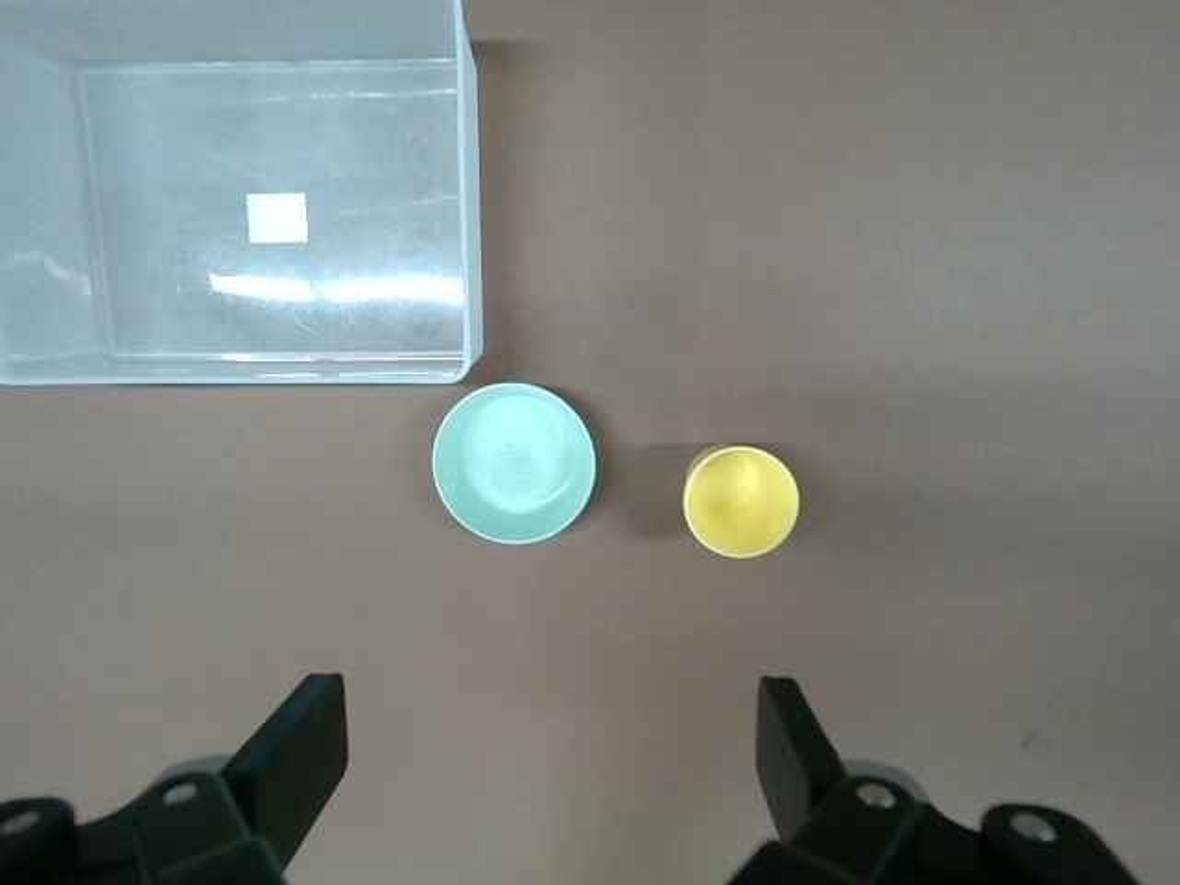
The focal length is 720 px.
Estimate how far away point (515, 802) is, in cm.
61.0
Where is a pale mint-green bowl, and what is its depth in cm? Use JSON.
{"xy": [513, 450], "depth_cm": 56.1}
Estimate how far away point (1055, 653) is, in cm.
57.5
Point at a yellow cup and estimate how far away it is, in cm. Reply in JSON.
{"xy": [740, 489], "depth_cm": 54.9}
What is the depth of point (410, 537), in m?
0.57
